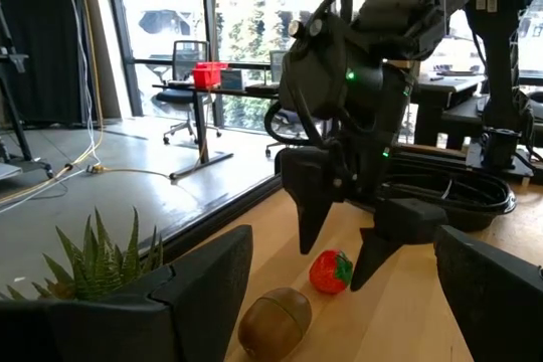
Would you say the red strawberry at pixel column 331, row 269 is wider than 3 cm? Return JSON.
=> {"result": true}
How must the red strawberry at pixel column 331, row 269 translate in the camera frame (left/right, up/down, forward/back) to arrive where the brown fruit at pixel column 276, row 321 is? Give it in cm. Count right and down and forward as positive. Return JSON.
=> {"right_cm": -5, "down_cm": 2, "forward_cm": -8}
